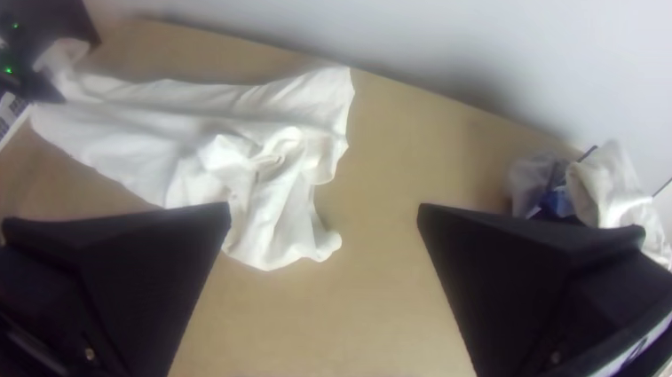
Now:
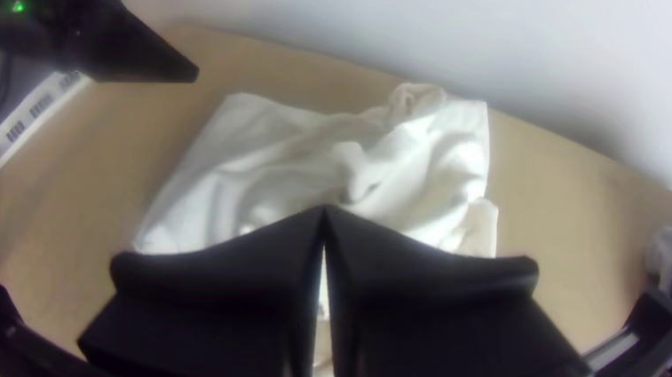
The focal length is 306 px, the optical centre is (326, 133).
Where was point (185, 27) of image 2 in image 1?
[142, 21]
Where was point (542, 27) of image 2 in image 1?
[420, 7]
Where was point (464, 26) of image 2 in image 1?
[357, 10]
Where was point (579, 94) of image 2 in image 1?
[459, 58]
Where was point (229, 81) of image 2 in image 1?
[179, 65]
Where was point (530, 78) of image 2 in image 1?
[415, 47]
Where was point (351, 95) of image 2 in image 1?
[266, 70]
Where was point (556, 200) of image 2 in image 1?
[413, 137]
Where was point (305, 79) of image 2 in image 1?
[234, 60]
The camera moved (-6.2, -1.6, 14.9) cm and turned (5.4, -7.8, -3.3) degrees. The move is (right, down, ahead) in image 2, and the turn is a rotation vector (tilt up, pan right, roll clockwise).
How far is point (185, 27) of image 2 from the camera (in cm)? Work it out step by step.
Same point in image 1: (142, 21)
Lens distortion: too large to triangulate
Depth by eye ≈ 65.8 cm
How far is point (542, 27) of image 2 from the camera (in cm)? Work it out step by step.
Same point in image 1: (420, 7)
Lens distortion: too large to triangulate
Depth by eye ≈ 33.2 cm
